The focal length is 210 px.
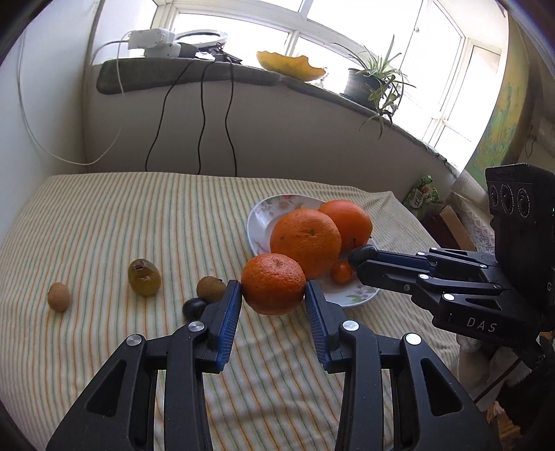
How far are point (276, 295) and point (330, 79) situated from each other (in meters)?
1.417

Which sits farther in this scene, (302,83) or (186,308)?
(302,83)

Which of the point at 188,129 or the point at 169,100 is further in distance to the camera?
the point at 188,129

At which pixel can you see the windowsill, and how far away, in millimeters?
[194,73], 328 millimeters

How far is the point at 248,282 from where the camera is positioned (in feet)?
0.370

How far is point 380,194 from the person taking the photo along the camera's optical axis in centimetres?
49.3

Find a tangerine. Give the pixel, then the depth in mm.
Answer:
[272,283], 109 mm

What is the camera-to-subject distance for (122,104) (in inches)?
12.34

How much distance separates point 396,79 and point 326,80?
73.2cm

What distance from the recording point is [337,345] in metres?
0.069

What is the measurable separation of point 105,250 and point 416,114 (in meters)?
2.126

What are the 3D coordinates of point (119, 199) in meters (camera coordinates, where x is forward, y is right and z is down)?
(0.238, -0.215, -0.044)

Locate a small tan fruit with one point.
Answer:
[58, 296]

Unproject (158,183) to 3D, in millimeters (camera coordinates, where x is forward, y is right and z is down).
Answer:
(285, -175, -72)

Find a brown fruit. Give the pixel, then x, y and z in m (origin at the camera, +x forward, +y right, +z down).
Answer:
(211, 289), at (0.173, -0.054, 0.050)

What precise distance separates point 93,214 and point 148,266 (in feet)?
0.467

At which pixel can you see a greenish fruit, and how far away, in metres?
[145, 278], 0.157 metres

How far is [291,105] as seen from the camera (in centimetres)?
45.0

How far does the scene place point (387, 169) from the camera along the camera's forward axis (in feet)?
2.267

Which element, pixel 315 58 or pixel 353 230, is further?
pixel 315 58

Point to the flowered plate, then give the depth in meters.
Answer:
[264,222], 0.258 meters

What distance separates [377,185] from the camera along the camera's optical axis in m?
0.734

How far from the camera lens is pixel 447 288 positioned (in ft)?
0.299
